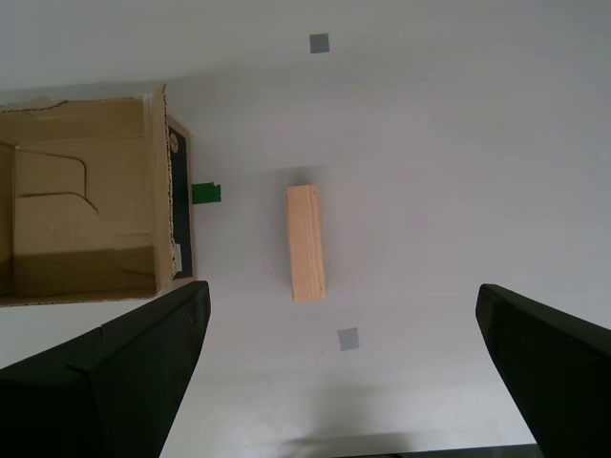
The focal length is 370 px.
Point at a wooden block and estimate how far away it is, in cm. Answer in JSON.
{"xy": [308, 285], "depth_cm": 39.7}
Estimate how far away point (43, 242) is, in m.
0.462
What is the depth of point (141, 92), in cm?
48.3
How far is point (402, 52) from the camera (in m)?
0.481
